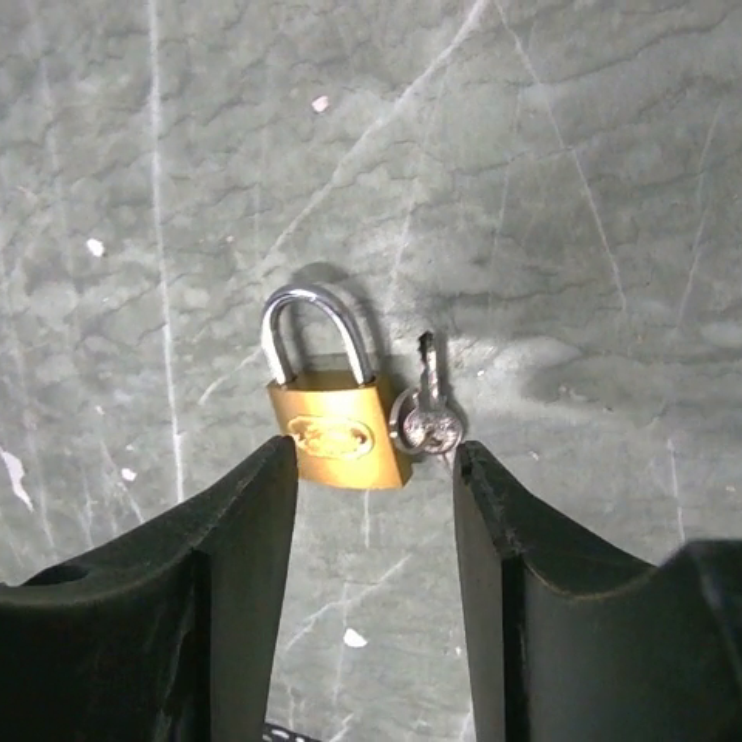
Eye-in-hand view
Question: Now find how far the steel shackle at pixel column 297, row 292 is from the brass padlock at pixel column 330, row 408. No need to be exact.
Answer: Roughly 3 cm

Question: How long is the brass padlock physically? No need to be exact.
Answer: Roughly 6 cm

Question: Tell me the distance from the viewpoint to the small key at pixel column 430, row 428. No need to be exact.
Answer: Roughly 18 cm

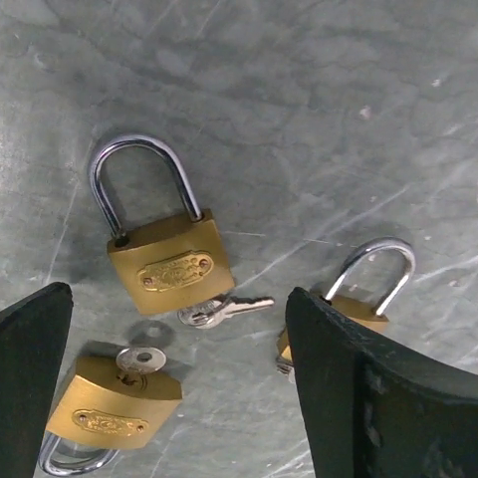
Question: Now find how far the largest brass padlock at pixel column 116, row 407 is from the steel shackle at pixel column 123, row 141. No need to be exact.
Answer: Roughly 11 cm

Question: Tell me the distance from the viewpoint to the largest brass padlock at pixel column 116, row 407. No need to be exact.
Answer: Roughly 18 cm

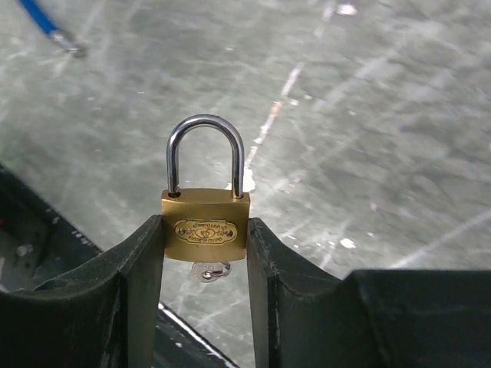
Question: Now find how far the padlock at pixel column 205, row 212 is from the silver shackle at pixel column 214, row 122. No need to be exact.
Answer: Roughly 4 cm

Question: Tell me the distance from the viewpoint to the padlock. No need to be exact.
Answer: Roughly 14 cm

